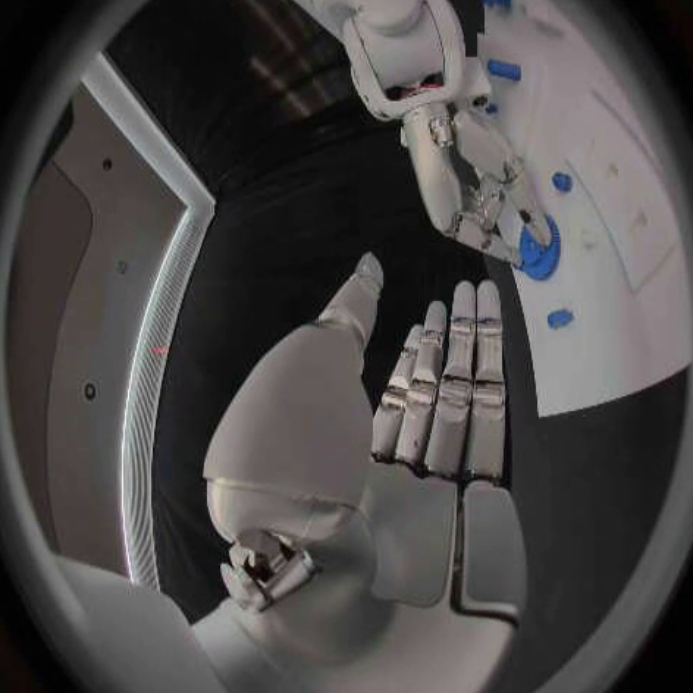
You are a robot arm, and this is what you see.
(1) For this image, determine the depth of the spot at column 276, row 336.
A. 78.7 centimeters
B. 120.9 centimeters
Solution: A.
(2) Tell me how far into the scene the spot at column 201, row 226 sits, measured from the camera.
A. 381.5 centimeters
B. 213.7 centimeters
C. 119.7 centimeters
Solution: C.
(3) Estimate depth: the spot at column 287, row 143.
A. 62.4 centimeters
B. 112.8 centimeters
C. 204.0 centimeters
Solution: B.
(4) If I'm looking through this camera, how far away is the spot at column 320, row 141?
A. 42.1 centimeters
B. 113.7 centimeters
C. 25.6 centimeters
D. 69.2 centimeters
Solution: B.
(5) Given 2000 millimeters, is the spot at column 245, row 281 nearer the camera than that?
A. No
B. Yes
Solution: B.
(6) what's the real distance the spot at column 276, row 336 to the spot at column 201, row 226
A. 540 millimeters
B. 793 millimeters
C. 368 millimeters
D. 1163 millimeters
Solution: D.
